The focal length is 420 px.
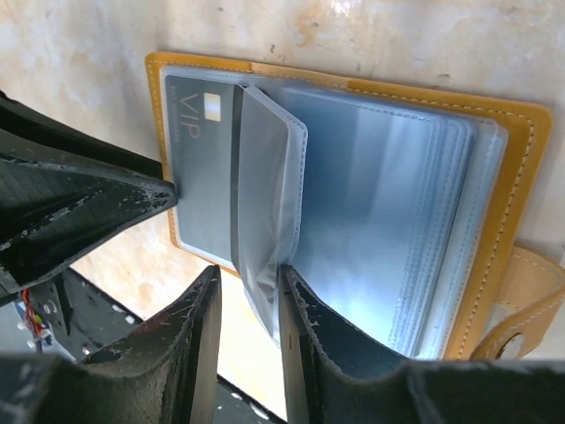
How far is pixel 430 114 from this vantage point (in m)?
0.123

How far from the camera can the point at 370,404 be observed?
45 mm

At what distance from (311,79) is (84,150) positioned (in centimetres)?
11.1

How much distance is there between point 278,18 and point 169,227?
0.431 feet

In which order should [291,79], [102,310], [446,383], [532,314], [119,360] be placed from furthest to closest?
[102,310], [291,79], [532,314], [119,360], [446,383]

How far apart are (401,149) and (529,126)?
1.32 inches

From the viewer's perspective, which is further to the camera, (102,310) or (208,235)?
(102,310)

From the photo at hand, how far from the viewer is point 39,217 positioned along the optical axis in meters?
0.173

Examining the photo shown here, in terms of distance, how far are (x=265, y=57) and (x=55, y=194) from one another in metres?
0.104

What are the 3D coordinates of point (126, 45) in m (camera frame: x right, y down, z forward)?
(-0.078, -0.083, 0.205)

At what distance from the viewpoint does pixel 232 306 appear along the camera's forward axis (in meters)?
0.231

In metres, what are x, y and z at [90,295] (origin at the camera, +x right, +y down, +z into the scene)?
(-0.163, 0.071, 0.348)

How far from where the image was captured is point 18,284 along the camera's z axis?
0.560 ft

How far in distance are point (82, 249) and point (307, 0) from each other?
0.461ft

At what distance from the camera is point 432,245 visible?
13.7 cm

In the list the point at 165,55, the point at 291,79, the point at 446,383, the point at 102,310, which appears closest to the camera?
the point at 446,383

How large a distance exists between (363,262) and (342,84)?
6.3 centimetres

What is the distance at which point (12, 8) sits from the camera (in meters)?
0.257

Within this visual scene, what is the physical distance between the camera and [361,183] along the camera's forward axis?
5.58 inches

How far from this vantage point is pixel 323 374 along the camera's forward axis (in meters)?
0.063

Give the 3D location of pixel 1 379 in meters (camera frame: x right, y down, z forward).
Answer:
(-0.022, 0.013, 0.031)

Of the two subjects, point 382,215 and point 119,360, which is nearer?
point 119,360
